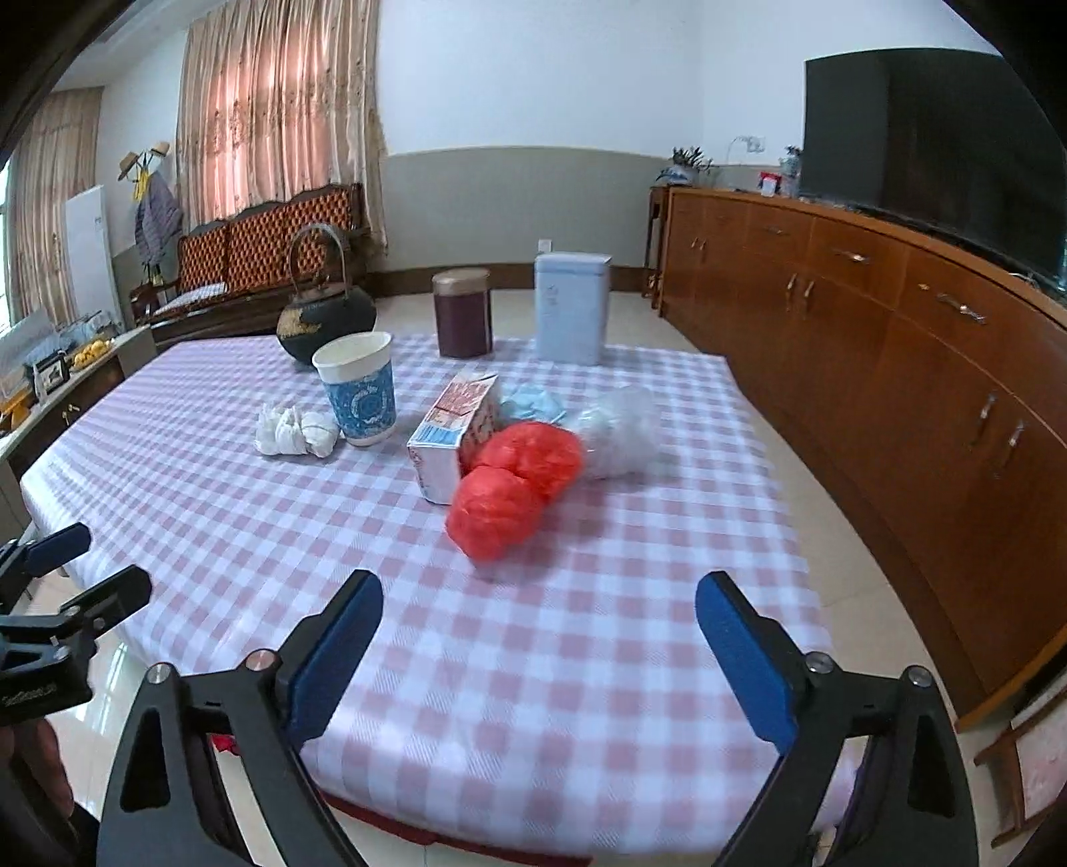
**What's the minimum gripper opening that fits around the red plastic bag seen at (514,494) (mm)?**
The red plastic bag seen at (514,494): about 53 millimetres.

**Which is the closer of the two, the red plastic bag seen at (514,494) or the small carton seen at (454,427)?**
Pretty sure it's the red plastic bag.

